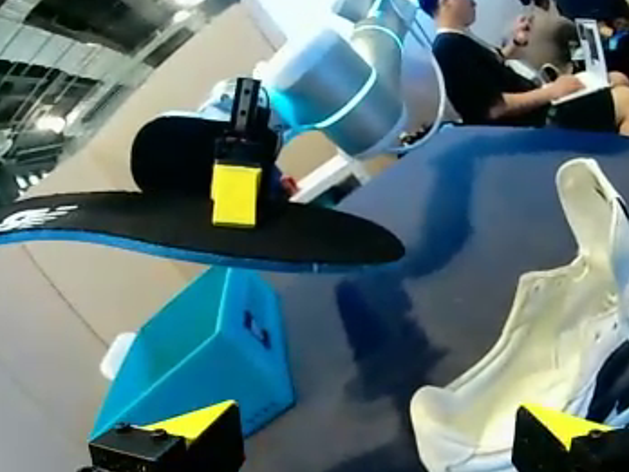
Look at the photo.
In camera coordinates, the spot at (324, 436) has a depth of thirty-eight centimetres.
Between the spot at (107, 337) and the spot at (337, 196), the one that lies farther from the camera is the spot at (107, 337).
Measured point to point, the spot at (337, 196) and the spot at (107, 337) are one hundred seventy-nine centimetres apart.
From where the picture was taken, the spot at (178, 20) is about five hundred thirty-one centimetres away.
Looking through the camera, the spot at (543, 288) is about twenty-one centimetres away.
A straight line from the spot at (114, 64) to the spot at (543, 288) would be seven hundred twelve centimetres long.
The spot at (573, 185) sits nineteen centimetres from the camera.
